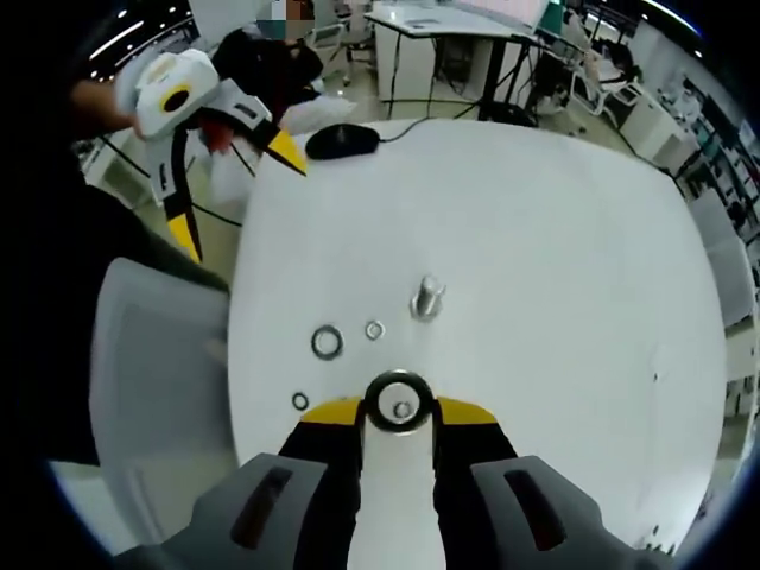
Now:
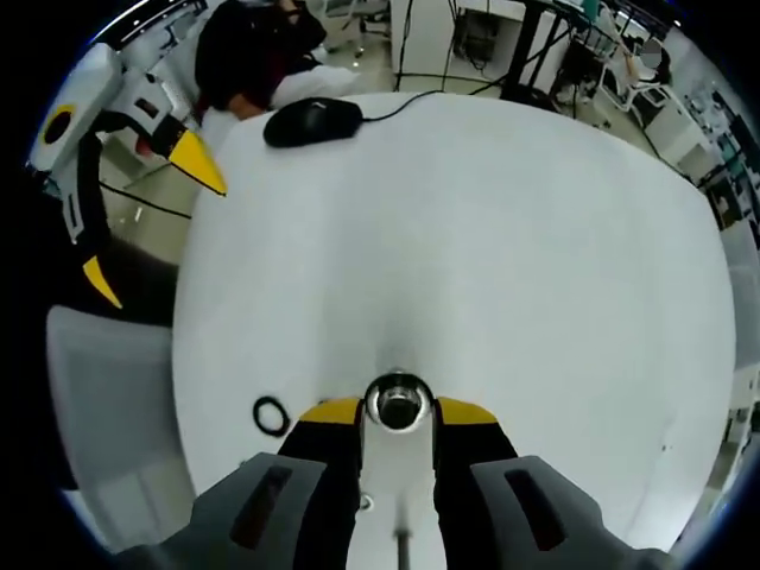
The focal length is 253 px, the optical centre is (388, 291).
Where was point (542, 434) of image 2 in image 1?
[536, 345]
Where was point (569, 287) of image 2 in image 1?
[535, 242]
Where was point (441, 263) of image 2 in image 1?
[443, 229]
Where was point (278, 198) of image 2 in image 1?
[323, 195]
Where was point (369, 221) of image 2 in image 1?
[393, 207]
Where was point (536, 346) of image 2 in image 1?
[516, 279]
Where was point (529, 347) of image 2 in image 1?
[511, 280]
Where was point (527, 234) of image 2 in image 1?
[500, 210]
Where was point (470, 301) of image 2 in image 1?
[466, 251]
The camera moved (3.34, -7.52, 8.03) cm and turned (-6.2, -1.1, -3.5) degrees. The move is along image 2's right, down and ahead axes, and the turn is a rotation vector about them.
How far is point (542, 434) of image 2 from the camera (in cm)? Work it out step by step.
In image 1: (536, 345)
Lens distortion: too large to triangulate
Depth ≈ 15.4 cm
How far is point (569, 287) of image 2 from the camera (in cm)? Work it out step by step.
In image 1: (535, 242)
Lens distortion: too large to triangulate
Depth ≈ 18.1 cm
